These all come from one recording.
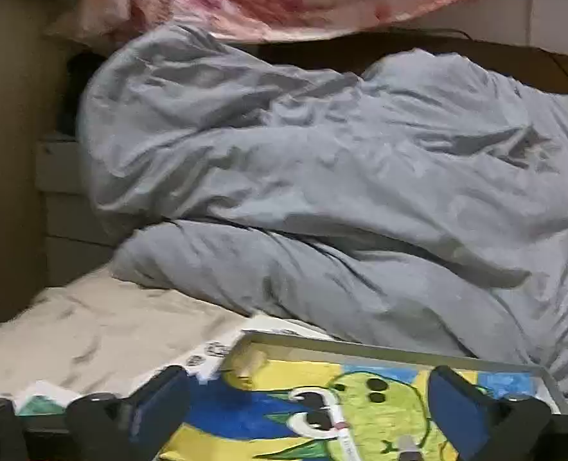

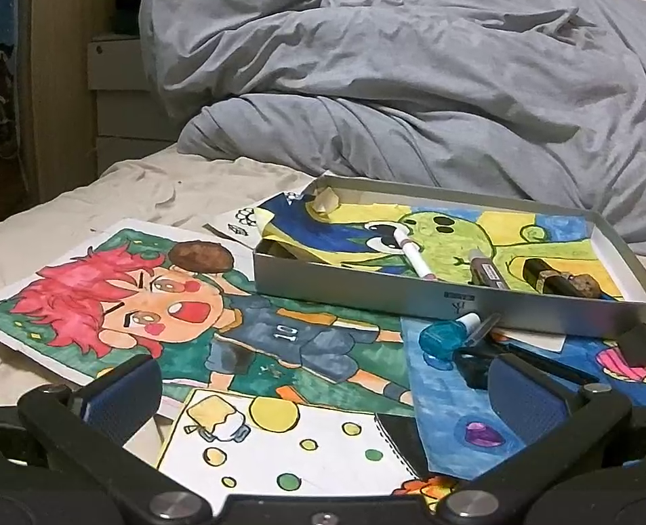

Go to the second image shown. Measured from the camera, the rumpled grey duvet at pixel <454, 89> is 25.4 inches away.
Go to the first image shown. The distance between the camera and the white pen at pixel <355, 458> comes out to 14.3 inches.
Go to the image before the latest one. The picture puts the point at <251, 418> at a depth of 16.8 inches.
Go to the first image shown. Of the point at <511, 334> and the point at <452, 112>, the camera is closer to the point at <511, 334>.
